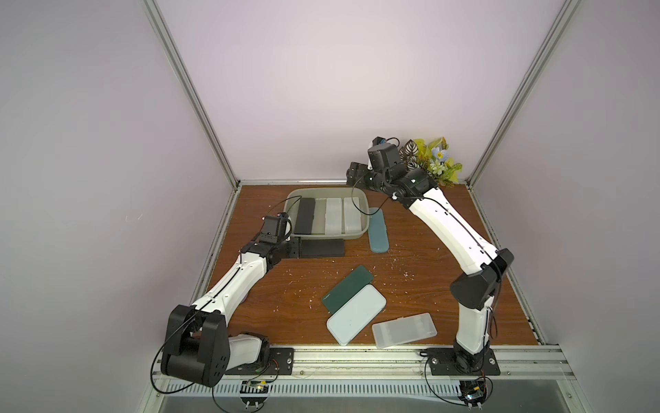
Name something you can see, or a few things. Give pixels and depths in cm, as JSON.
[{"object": "dark grey flat pencil case", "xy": [332, 247], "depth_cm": 99.0}, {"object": "teal blue pencil case", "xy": [377, 230], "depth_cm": 104.4}, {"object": "dark green pencil case", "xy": [355, 282], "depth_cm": 89.8}]
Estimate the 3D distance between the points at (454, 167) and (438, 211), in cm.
52.6
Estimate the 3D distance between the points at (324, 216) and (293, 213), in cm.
14.2
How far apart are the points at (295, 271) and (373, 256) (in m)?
0.309
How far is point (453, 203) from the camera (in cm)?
114.9
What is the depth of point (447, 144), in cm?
104.8
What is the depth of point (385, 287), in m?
0.899
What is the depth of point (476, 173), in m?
1.189
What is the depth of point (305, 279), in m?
0.926
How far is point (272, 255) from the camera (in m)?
0.621
